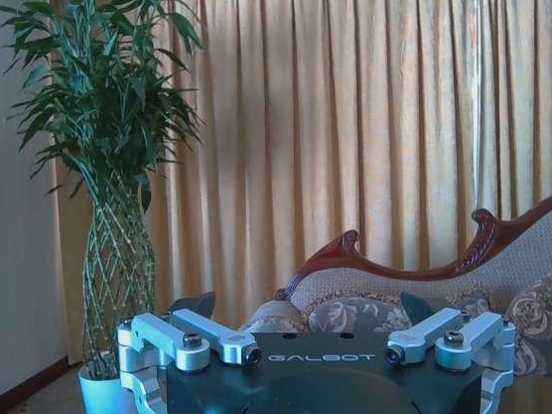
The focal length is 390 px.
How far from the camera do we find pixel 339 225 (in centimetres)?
225.3

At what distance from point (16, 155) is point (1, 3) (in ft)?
2.649

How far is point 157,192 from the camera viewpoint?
2.397 m

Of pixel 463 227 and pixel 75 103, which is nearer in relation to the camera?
pixel 75 103

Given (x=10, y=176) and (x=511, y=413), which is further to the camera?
(x=10, y=176)

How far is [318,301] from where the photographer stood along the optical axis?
149.7 cm

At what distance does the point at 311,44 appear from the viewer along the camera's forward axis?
223.0cm

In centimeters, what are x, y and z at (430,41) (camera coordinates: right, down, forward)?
(85.2, -91.5, 212.2)

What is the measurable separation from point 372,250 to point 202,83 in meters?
1.395

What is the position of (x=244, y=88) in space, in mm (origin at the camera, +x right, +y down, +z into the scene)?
(-182, -691, 2296)

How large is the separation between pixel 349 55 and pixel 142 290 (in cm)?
165.2

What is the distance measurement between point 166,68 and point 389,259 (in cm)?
171.6

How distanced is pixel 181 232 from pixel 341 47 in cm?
142.8

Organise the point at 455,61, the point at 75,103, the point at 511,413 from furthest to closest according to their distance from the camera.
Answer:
the point at 455,61
the point at 75,103
the point at 511,413

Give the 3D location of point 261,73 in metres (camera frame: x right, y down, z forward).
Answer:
(-0.083, -0.773, 2.279)

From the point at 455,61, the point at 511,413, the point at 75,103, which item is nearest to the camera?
the point at 511,413

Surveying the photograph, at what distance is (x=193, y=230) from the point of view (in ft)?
7.807

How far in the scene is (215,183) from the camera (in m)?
2.344

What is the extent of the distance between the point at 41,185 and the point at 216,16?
1.451m

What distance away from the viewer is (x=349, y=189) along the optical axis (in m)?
2.225

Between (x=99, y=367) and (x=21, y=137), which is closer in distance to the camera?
(x=99, y=367)

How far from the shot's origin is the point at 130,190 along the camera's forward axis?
173.3cm

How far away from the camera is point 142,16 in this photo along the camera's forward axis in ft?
5.630
